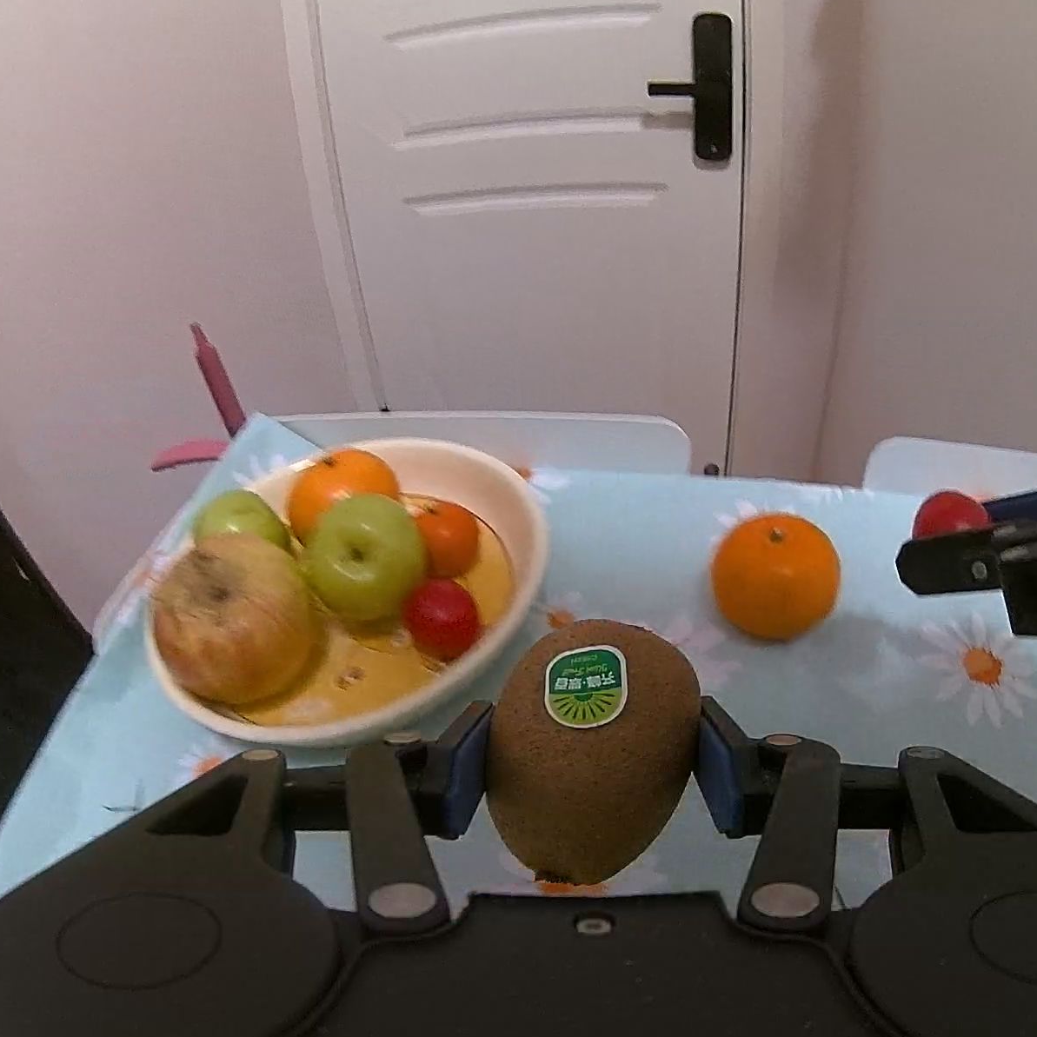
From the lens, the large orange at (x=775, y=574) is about 26.3 cm away.
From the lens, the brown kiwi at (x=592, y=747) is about 12.6 cm away.
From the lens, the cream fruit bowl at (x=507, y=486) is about 32.5 cm away.
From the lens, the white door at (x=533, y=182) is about 102.9 cm away.
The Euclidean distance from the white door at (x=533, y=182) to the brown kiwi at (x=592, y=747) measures 116.6 cm.
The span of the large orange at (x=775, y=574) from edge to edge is 5.9 cm.
